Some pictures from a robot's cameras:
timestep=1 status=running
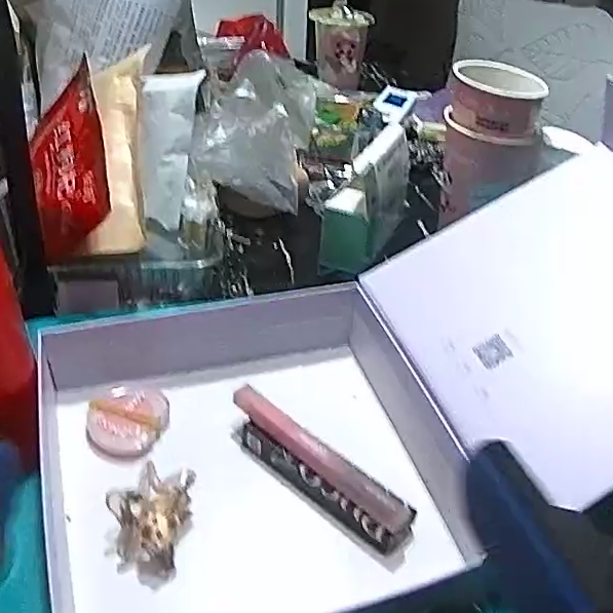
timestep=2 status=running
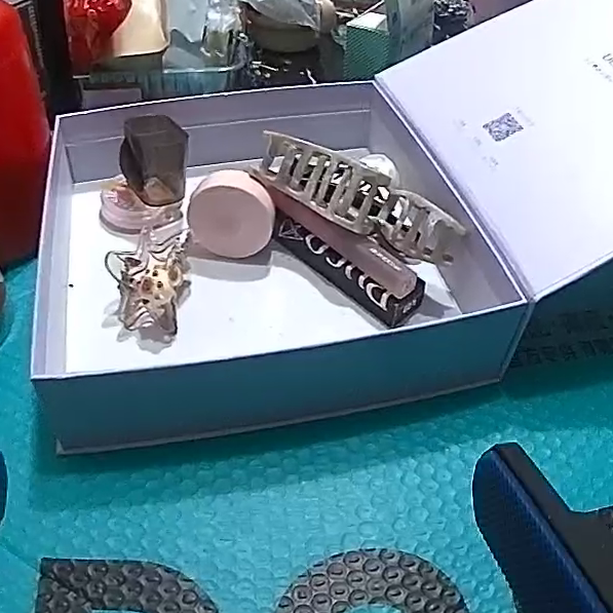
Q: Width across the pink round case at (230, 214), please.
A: 5.1 centimeters wide.
